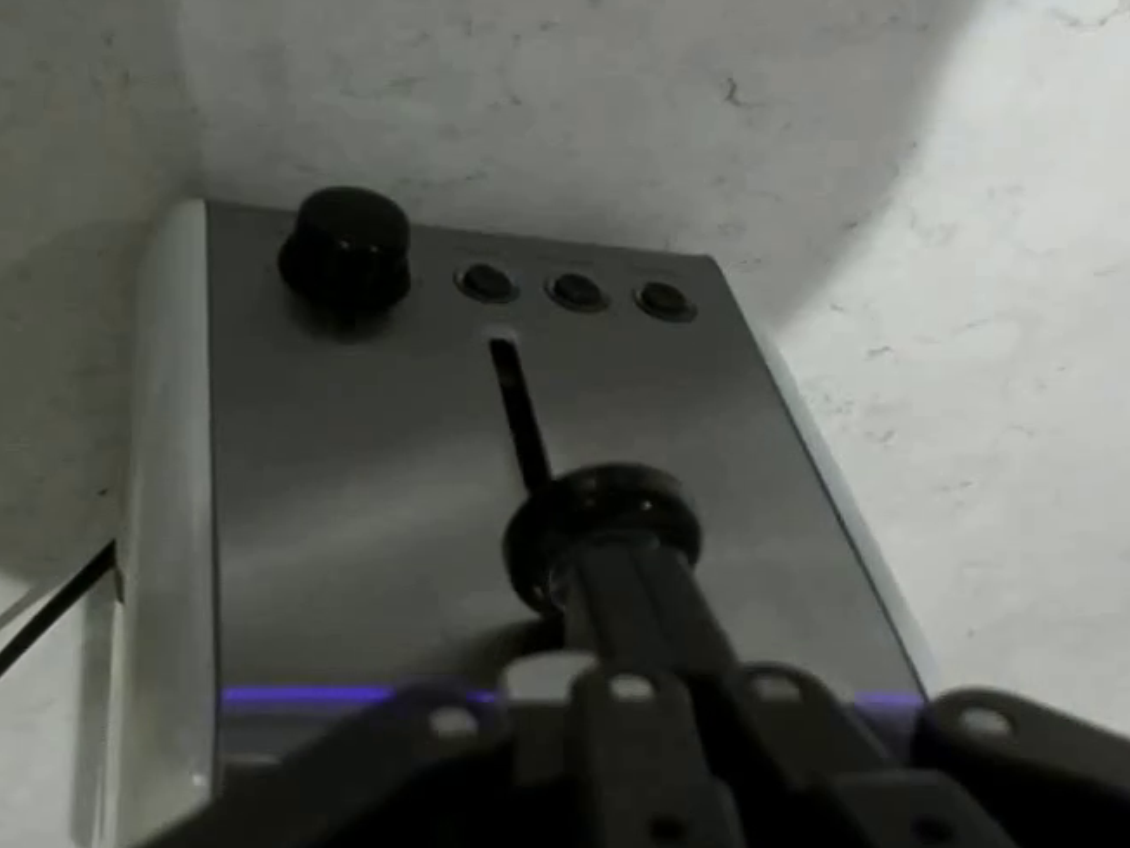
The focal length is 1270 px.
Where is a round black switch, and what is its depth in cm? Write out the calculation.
Location: (340, 262)
Edges: (296, 228), (410, 278)
Span in pixels = sqrt((410 - 296)**2 + (278 - 228)**2) = 124 px
Physical span ~ 2.6 cm
Distance = focal length * physical span / span in pixels = 1270 * 2.6 / 124 = 26.6 cm
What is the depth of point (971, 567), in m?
0.474
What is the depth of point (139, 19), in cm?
29.0
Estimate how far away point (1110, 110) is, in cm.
33.7
